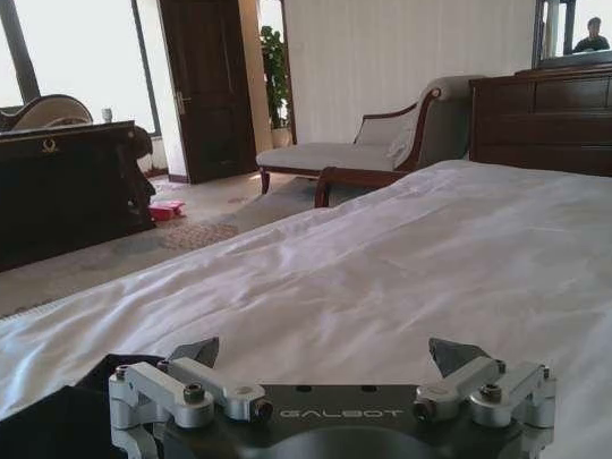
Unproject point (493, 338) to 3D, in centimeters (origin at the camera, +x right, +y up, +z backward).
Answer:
(20.6, -12.0, -48.2)

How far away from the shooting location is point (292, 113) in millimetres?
4516

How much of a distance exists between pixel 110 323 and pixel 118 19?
537.7cm

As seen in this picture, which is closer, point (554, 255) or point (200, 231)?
point (554, 255)

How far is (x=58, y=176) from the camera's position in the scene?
2.950m

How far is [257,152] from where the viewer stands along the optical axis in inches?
208.52

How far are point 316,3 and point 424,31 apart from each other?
111.7cm

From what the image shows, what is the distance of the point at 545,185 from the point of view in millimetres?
1077

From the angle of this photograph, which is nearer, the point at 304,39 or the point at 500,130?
the point at 500,130

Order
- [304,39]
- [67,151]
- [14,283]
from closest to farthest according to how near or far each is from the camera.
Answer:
[14,283] < [67,151] < [304,39]

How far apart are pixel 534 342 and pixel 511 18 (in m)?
3.078

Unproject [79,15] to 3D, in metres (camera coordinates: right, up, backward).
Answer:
(-2.407, 2.282, -4.754)

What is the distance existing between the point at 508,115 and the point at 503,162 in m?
0.282

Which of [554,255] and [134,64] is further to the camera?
[134,64]

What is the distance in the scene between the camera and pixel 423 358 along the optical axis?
46.0 cm

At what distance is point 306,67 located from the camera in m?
4.237

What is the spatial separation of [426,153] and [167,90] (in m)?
2.971

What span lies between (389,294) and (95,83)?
5.273m

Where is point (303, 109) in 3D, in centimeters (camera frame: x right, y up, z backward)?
(-2.7, 118.3, -441.8)

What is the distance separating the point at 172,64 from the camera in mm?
4509

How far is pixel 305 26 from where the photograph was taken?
411.8 cm

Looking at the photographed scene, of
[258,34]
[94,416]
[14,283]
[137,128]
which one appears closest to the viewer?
[94,416]

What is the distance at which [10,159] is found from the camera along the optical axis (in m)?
2.584
